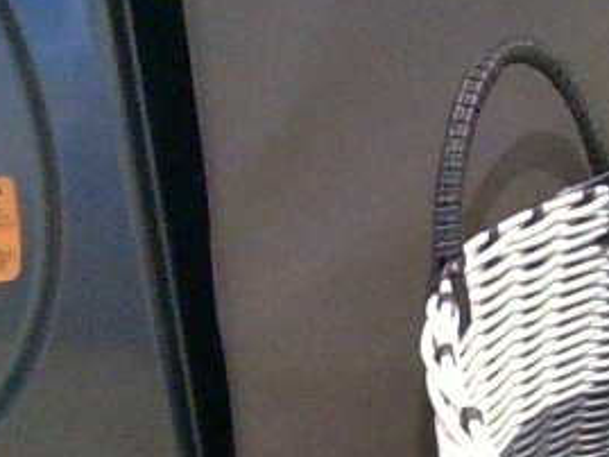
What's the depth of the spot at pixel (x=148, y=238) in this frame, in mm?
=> I'd estimate 510 mm.
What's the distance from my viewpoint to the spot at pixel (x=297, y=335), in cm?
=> About 54.2 cm from the camera.
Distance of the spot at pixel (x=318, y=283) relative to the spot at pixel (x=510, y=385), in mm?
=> That's roughly 128 mm.
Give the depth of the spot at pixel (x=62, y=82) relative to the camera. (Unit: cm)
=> Approximately 48.1 cm.
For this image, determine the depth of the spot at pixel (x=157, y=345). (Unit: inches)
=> I'd say 20.7 in.
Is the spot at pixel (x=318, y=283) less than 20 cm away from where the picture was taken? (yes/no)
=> No.
